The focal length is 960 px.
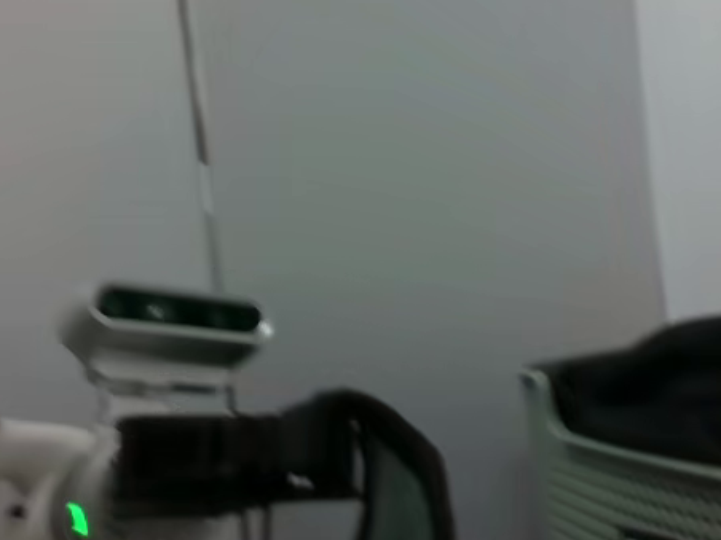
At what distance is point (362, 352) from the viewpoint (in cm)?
77.8

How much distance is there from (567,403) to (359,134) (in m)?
0.30

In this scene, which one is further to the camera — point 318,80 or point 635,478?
point 318,80

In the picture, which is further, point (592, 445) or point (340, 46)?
point (340, 46)

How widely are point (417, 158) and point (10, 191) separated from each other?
310 millimetres

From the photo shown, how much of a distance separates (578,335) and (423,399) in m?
0.15

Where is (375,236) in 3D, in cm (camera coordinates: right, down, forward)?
(1.2, -2.7, 77.8)

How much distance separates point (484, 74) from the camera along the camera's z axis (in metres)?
0.79

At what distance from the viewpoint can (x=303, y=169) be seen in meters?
0.77

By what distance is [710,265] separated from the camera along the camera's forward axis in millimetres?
780

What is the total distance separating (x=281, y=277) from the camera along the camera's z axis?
765 millimetres

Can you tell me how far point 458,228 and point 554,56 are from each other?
169mm

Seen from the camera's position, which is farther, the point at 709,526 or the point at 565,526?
the point at 565,526

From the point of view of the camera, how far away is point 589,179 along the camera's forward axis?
819 millimetres

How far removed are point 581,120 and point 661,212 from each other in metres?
0.11

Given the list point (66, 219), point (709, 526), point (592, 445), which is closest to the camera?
point (709, 526)

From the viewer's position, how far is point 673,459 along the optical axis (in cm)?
46.6

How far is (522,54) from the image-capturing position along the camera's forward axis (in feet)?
2.63

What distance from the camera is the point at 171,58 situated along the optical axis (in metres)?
0.74

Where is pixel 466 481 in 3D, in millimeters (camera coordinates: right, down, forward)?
(87, 174, 795)

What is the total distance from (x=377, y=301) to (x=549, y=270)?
0.500 feet

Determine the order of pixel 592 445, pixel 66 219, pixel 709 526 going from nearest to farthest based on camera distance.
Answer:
1. pixel 709 526
2. pixel 592 445
3. pixel 66 219

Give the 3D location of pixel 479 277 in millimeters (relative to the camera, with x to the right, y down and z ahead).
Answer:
(99, 7, 798)
